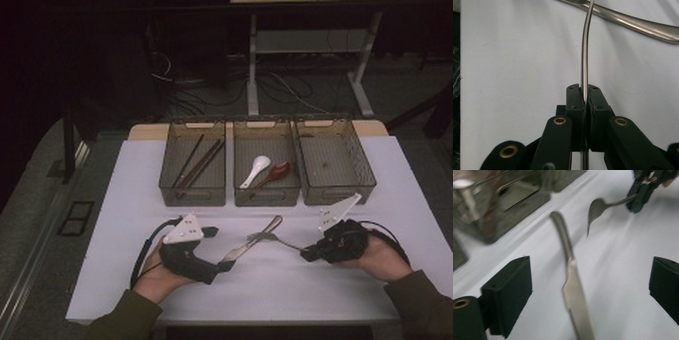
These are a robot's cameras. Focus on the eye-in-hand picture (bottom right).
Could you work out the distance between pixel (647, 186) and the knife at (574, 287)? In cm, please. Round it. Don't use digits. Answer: seventeen centimetres
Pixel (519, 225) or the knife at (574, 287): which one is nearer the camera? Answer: the knife at (574, 287)
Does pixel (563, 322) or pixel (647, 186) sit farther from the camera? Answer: pixel (647, 186)
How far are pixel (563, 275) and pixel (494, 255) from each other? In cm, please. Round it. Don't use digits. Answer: nine centimetres
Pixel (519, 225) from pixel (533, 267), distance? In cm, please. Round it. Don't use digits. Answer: nine centimetres
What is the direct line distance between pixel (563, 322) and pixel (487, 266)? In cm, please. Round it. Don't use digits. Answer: eleven centimetres
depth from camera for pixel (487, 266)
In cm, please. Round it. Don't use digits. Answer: nineteen centimetres
